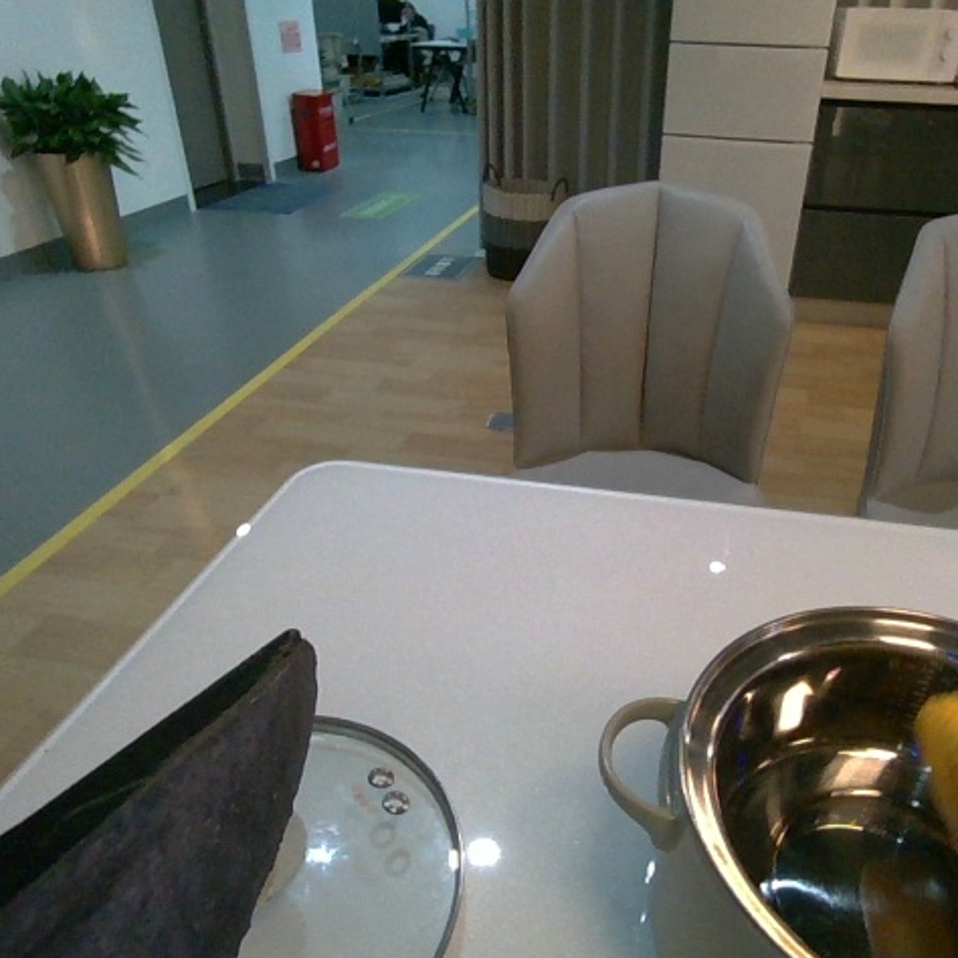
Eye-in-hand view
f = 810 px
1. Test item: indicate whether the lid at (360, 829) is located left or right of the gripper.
left
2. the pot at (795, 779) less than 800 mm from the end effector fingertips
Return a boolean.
true
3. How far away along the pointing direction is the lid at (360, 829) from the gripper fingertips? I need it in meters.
0.245 m
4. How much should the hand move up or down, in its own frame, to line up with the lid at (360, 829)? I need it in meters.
0.350 m down
